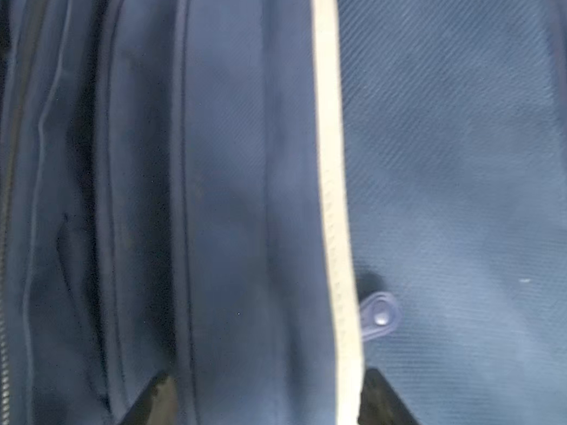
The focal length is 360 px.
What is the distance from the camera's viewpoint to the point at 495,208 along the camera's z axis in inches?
5.29

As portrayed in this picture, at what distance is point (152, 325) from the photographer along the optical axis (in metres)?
0.115

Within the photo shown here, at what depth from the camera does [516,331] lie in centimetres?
13.6

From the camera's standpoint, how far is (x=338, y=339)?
116 millimetres

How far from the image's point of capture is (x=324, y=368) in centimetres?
11.5

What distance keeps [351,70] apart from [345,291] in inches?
2.66

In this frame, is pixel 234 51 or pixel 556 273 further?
pixel 556 273

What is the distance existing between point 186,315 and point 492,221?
10.9cm

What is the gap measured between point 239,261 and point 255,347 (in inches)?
0.97

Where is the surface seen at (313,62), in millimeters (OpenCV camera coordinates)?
(10, -46, 116)

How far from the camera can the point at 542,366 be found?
0.454 ft

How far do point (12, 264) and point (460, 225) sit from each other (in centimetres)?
14.2

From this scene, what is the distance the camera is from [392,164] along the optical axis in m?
0.123

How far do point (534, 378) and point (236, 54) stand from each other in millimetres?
146

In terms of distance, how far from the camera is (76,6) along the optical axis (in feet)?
0.356

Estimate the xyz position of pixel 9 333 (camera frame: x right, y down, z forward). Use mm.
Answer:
(-76, 31, 99)

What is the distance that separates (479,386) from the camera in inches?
5.22

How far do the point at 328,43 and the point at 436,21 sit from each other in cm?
4.4

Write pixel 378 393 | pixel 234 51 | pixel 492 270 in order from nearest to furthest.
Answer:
pixel 378 393, pixel 234 51, pixel 492 270

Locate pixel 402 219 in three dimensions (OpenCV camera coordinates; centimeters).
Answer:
(3.9, 0.2, 12.4)

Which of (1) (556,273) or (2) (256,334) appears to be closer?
(2) (256,334)

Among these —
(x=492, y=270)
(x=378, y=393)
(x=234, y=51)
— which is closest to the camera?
(x=378, y=393)

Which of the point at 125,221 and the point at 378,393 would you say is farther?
the point at 125,221
